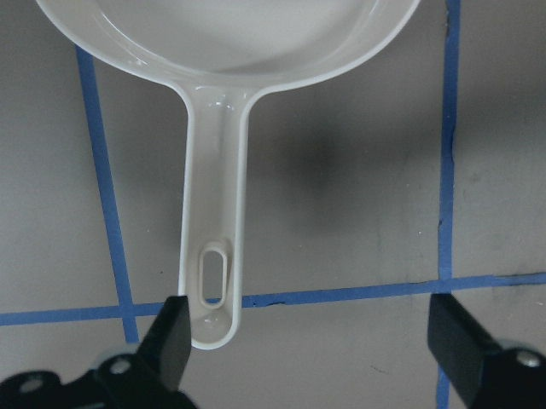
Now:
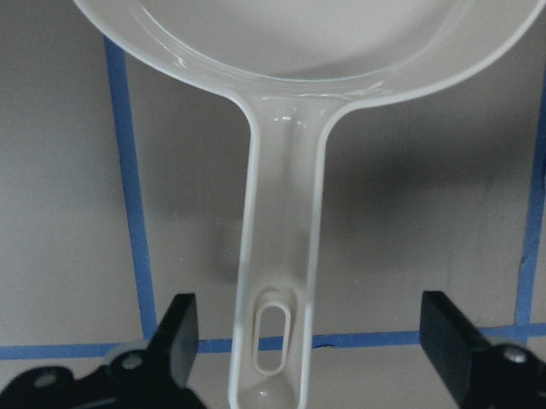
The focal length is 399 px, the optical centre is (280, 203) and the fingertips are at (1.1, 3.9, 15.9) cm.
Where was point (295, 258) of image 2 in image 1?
[230, 215]
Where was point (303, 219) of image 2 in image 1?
[233, 184]
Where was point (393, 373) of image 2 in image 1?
[338, 326]
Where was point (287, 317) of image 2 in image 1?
[224, 260]
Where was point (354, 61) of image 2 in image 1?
[284, 57]
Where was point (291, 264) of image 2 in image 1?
[227, 220]
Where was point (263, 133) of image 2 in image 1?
[198, 116]
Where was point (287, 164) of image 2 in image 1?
[220, 141]
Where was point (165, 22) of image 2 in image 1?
[125, 29]
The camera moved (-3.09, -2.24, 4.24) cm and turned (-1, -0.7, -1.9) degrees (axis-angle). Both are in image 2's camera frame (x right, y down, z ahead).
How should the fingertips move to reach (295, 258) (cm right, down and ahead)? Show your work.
In image 1: (230, 215)
Lens distortion: small
With the camera's turn undone = (230, 215) rotated by (1, 0.7, 1.9) degrees = (235, 206)
Disparity in x = 235 - 295 = -60 px
Pixels from centre = 235 - 280 = -45 px
Depth = (focal length × move right - pixels from centre × move ahead) / disparity = (399 × (-3.09) - (-45) × 4.24) / (-60) = (-1232.91 - (-190.8)) / (-60) = -1042.11 / (-60) = 17.4 cm
Right of the camera = (x - centre x) × depth / focal length = (295 - 280) × 17.4 / 399 = 0.7 cm
Down from the camera = (y - centre y) × depth / focal length = (258 - 203) × 17.4 / 399 = 2.4 cm
Offset = (right, down, depth) - fingertips = (0.7, 2.4, 17.4) - (1.1, 3.9, 15.9) = (-0.4, -1.5, 1.5) cm
Between the fingers? no
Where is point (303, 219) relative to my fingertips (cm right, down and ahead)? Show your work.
In image 1: (233, 184)
Lens distortion: small
With the camera's turn undone = (233, 184) rotated by (1, 0.7, 1.9) degrees = (239, 176)
Disparity in x = 239 - 303 = -64 px
Pixels from centre = 239 - 280 = -41 px
Depth = (focal length × move right - pixels from centre × move ahead) / disparity = (399 × (-3.09) - (-41) × 4.24) / (-64) = (-1232.91 - (-173.84)) / (-64) = -1059.07 / (-64) = 16.5 cm
Right of the camera = (x - centre x) × depth / focal length = (303 - 280) × 16.5 / 399 = 1.0 cm
Down from the camera = (y - centre y) × depth / focal length = (219 - 203) × 16.5 / 399 = 0.7 cm
Offset = (right, down, depth) - fingertips = (1.0, 0.7, 16.5) - (1.1, 3.9, 15.9) = (-0.1, -3.2, 0.6) cm
Between the fingers? no
